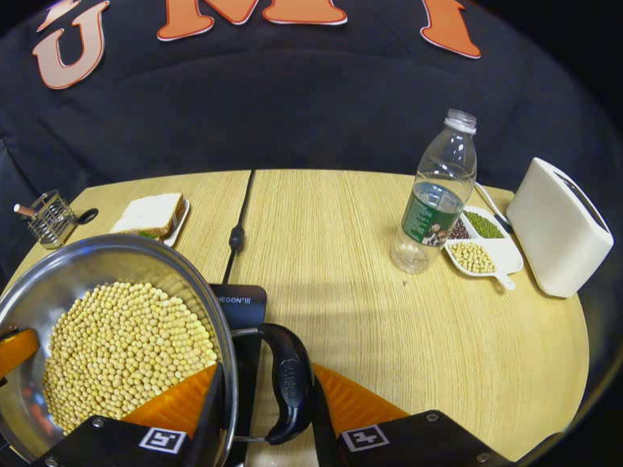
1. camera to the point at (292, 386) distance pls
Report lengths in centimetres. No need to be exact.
10 cm
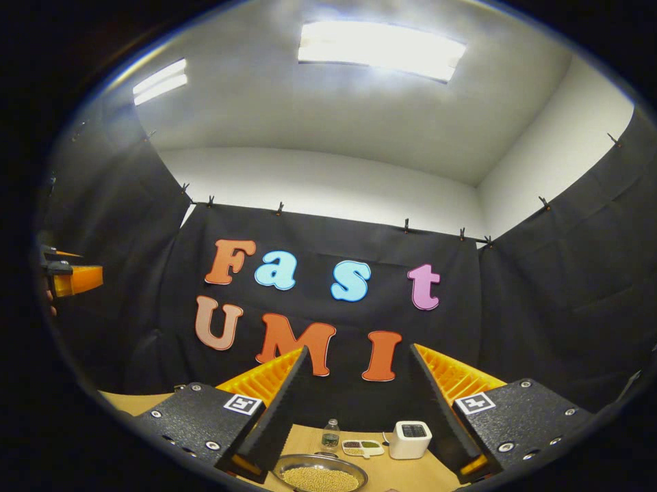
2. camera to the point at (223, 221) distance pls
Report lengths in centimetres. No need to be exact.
124 cm
